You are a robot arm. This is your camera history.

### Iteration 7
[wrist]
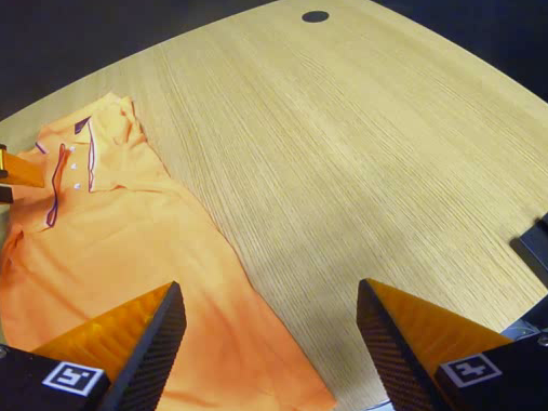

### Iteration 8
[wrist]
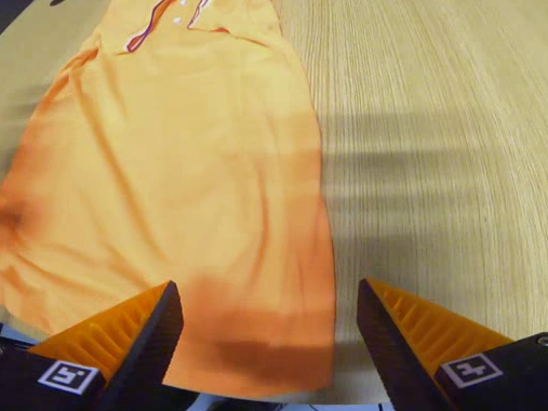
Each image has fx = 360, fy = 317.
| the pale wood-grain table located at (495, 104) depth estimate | 23 centimetres. |
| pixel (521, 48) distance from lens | 25 centimetres. |
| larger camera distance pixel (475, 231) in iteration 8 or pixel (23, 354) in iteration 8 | Pixel (475, 231) in iteration 8. |
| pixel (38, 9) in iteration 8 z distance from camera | 48 centimetres. |
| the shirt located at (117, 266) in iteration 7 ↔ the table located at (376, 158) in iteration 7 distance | 30 centimetres. |
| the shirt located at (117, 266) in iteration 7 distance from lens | 33 centimetres. |
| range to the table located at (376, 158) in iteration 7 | 35 centimetres. |
